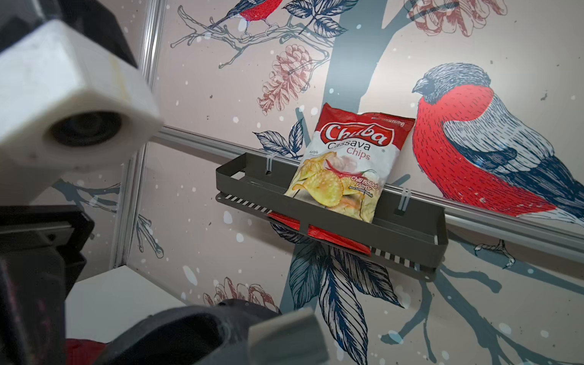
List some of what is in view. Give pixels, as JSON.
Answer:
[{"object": "cap fabric", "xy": [155, 350]}]

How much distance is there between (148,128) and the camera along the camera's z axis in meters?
0.081

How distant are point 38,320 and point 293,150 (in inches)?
22.40

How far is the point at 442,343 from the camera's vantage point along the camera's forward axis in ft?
1.776

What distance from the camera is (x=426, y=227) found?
48.5 centimetres

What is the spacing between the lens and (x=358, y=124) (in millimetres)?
529

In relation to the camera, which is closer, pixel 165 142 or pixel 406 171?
pixel 406 171

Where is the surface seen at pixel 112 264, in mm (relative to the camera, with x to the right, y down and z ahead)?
(-589, 249, 796)

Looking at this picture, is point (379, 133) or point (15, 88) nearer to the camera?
point (15, 88)

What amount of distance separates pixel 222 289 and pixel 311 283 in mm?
258

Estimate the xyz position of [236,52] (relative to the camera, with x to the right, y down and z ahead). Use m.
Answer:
(-0.147, -0.319, 0.656)

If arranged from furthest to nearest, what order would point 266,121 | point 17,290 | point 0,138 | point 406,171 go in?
point 266,121 → point 406,171 → point 17,290 → point 0,138

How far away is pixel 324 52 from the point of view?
585 millimetres

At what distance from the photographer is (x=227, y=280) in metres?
0.701

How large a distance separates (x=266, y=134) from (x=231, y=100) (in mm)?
135

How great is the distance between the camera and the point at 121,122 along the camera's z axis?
7.2cm

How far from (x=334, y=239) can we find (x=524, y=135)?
0.367m

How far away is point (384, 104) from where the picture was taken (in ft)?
1.813
